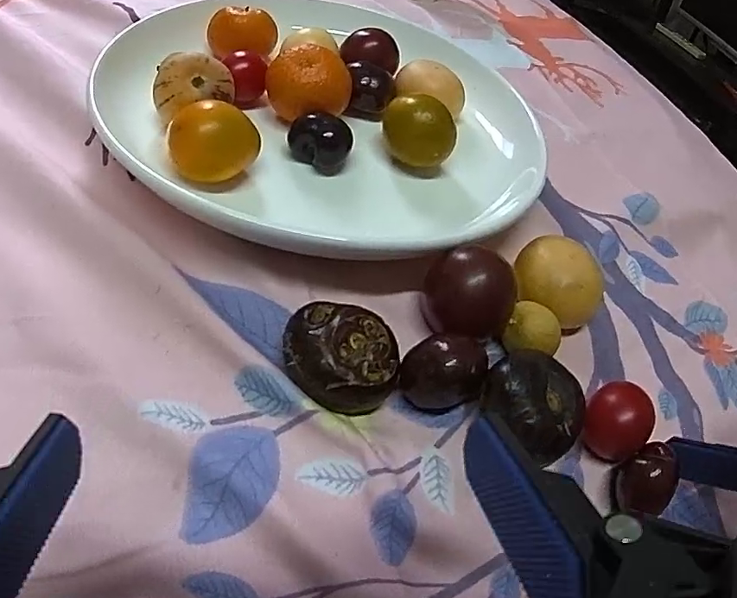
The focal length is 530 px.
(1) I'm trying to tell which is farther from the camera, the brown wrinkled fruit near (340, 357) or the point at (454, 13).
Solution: point at (454, 13)
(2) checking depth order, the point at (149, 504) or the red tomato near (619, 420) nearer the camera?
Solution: point at (149, 504)
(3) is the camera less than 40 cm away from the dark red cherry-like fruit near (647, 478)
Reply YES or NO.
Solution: YES
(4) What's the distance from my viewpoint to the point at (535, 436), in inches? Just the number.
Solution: 7.0
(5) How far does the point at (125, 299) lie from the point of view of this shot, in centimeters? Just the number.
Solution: 19.2
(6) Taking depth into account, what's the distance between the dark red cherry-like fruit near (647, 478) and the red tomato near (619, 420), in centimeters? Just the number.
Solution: 2.6
